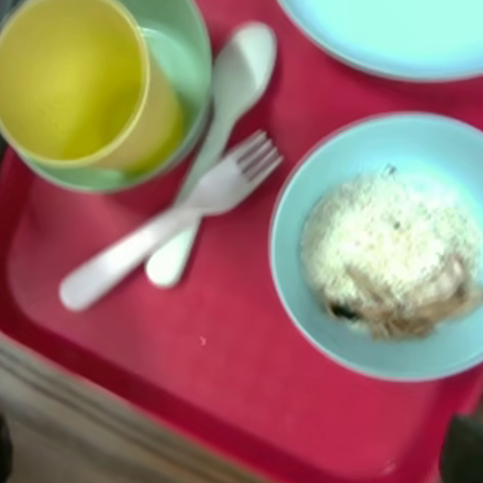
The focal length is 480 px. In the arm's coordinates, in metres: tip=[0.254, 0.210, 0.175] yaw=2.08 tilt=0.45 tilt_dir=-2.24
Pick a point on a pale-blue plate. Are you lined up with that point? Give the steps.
Pale-blue plate: pixel (439, 150)
Spot straight below the gripper: (285, 317)
Error right in the image ≈ 0.074 m
Error up in the image ≈ 0.085 m
Image right, in the arm's axes = (cos(yaw), sin(yaw)) = (cos(2.08), sin(2.08)) = (-0.487, 0.873)
Image up, in the arm's axes = (-sin(yaw), cos(yaw)) = (-0.873, -0.487)
Move = error right * image right + error up * image up = 0.074 * (-0.487, 0.873) + 0.085 * (-0.873, -0.487) = (-0.110, 0.023) m
Target = tip + move = (0.254, 0.210) + (-0.110, 0.023) = (0.144, 0.233) m
Length of the move = sqrt((-0.110)^2 + 0.023^2) = 0.112 m
Lined up (within 0.02 m)? 0.112 >= 0.02, so no
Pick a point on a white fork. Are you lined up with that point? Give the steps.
White fork: pixel (227, 184)
Spot straight below the gripper: (285, 317)
Error right in the image ≈ -0.032 m
Error up in the image ≈ 0.074 m
Image right, in the arm's axes = (cos(yaw), sin(yaw)) = (cos(2.08), sin(2.08)) = (-0.487, 0.873)
Image up, in the arm's axes = (-sin(yaw), cos(yaw)) = (-0.873, -0.487)
Move = error right * image right + error up * image up = -0.032 * (-0.487, 0.873) + 0.074 * (-0.873, -0.487) = (-0.049, -0.064) m
Target = tip + move = (0.254, 0.210) + (-0.049, -0.064) = (0.205, 0.146) m
Length of the move = sqrt((-0.049)^2 + (-0.064)^2) = 0.081 m
Lined up (within 0.02 m)? 0.081 >= 0.02, so no
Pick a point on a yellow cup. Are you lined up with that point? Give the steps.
Yellow cup: pixel (79, 92)
Spot straight below the gripper: (285, 317)
Error right in the image ≈ -0.100 m
Error up in the image ≈ 0.115 m
Image right, in the arm's axes = (cos(yaw), sin(yaw)) = (cos(2.08), sin(2.08)) = (-0.487, 0.873)
Image up, in the arm's axes = (-sin(yaw), cos(yaw)) = (-0.873, -0.487)
Move = error right * image right + error up * image up = -0.100 * (-0.487, 0.873) + 0.115 * (-0.873, -0.487) = (-0.052, -0.143) m
Target = tip + move = (0.254, 0.210) + (-0.052, -0.143) = (0.202, 0.067) m
Length of the move = sqrt((-0.052)^2 + (-0.143)^2) = 0.152 m
Lined up (within 0.02 m)? 0.152 >= 0.02, so no
